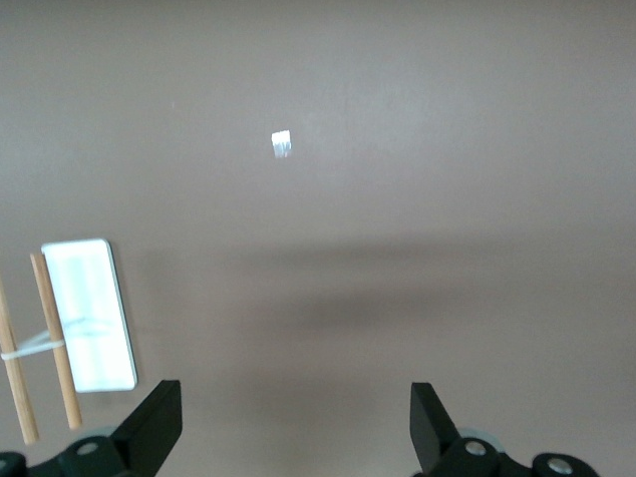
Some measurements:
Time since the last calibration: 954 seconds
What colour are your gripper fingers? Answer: Black
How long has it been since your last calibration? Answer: 954 seconds
From the point at column 165, row 35, how far is the point @ column 88, row 314, in metres? Answer: Approx. 0.43 meters.
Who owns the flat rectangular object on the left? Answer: I can't tell from the photo.
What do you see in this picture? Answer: A mostly bare, slightly shiny surface with a small bright square on it, a flat pale rectangular object and two wooden rods joined by a band at the left, and your two gripper fingers at the bottom.
